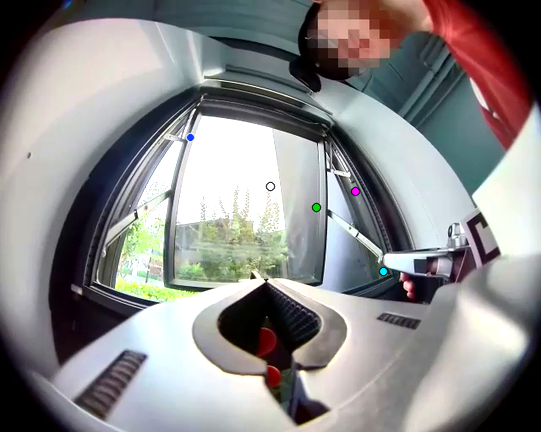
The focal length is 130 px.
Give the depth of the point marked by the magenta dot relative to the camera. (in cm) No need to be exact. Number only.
45

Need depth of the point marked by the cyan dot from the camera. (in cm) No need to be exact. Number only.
30

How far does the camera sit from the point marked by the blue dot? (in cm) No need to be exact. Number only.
44

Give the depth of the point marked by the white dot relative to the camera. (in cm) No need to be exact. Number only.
56

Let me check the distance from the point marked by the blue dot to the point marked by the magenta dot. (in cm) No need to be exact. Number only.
71

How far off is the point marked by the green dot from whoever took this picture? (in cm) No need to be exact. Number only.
63

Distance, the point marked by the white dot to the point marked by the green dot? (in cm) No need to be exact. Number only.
27

